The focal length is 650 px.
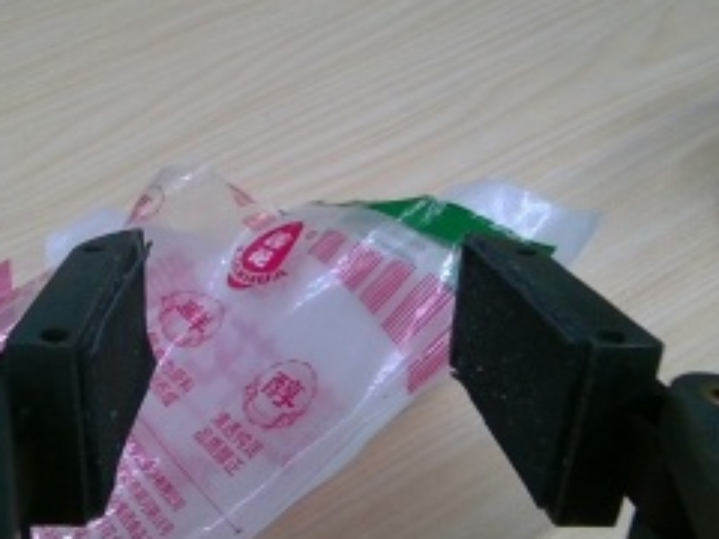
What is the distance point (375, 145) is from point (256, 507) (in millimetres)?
187

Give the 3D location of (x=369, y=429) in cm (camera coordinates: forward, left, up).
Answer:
(14.7, -0.2, -3.6)

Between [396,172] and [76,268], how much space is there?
19.7 centimetres

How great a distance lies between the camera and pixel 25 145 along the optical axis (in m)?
0.297

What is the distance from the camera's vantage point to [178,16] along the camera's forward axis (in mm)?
373

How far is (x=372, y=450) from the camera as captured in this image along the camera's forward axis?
0.644 ft

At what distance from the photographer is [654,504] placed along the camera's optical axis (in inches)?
3.02

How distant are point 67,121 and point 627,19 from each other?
0.935ft

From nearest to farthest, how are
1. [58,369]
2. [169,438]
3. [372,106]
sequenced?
[58,369] → [169,438] → [372,106]

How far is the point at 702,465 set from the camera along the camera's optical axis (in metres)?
0.067

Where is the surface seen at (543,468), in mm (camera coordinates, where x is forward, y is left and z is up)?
(88, -23, -26)

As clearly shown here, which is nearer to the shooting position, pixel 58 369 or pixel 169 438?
pixel 58 369

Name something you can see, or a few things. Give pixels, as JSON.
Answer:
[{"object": "crumpled pink-and-clear plastic packet", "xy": [253, 384]}]

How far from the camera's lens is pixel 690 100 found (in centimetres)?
30.5

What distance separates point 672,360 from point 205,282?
14.6 cm

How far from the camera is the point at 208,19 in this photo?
14.52 inches

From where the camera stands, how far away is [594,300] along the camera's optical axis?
9.2 cm

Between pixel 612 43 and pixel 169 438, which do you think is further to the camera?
pixel 612 43
